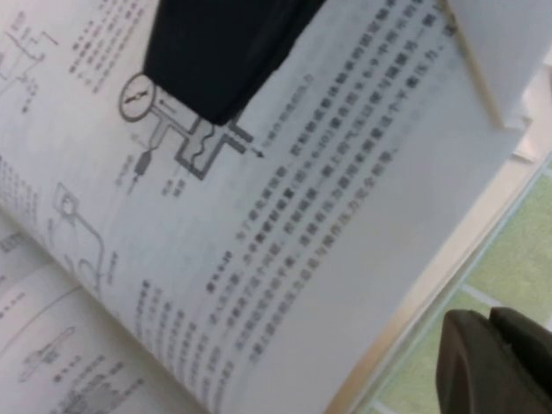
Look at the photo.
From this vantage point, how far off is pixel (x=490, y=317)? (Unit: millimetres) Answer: 106 mm
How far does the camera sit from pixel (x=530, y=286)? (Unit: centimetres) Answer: 18.9 cm
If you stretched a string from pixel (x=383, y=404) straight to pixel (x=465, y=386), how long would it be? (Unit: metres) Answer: 0.104 m
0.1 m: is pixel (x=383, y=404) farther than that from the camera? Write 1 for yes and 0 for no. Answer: 1
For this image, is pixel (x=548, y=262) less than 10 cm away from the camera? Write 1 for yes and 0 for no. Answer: 0
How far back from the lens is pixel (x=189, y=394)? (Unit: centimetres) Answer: 18.7 cm
